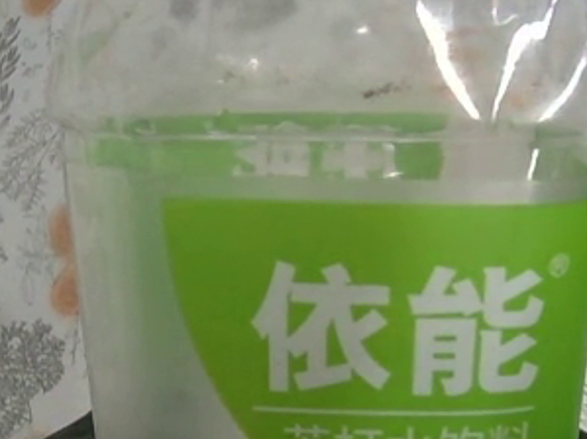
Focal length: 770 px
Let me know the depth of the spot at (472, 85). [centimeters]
6.5 cm
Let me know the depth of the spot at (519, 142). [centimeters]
6.5 cm
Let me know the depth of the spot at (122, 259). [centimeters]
7.1 cm
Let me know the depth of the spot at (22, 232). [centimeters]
49.7 cm
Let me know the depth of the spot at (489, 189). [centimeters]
6.4 cm
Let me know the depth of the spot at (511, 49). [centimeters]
6.6 cm
